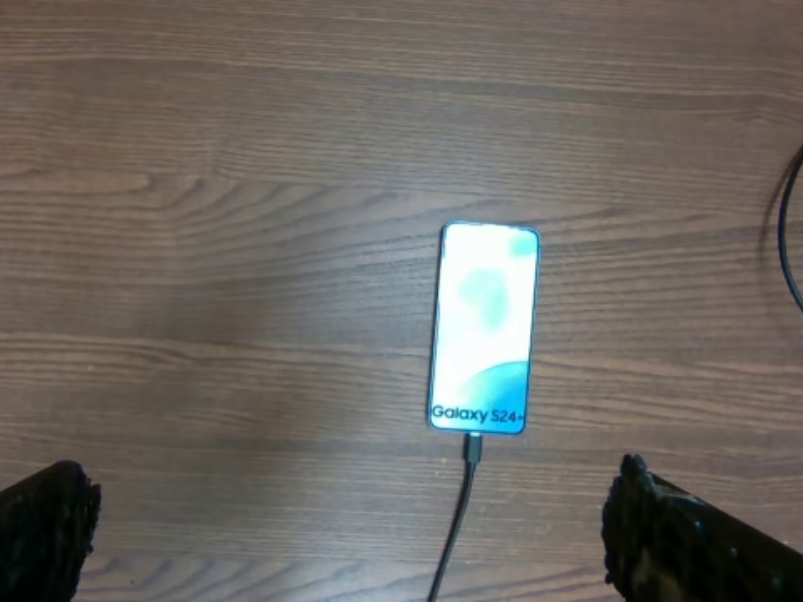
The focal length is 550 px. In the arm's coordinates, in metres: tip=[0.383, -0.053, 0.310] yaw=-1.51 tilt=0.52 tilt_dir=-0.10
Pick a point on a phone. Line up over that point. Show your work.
Phone: pixel (487, 261)
Spot straight below the gripper: (317, 368)
Offset right in the image ≈ 0.128 m
Offset up in the image ≈ 0.082 m
Image right, in the arm's axes = (cos(yaw), sin(yaw)) = (cos(-1.51), sin(-1.51)) = (0.061, -0.998)
Image up, in the arm's axes = (-sin(yaw), cos(yaw)) = (0.998, 0.061)
Move = offset right × image right + offset up × image up = 0.128 × (0.061, -0.998) + 0.082 × (0.998, 0.061) = (0.090, -0.123) m
Goal = tip + move = (0.383, -0.053) + (0.090, -0.123) = (0.473, -0.176) m
Length of the move = √(0.090² + (-0.123)²) = 0.152 m
Lined up before moving (within 0.02 m)? 0.152 ≥ 0.02, so no
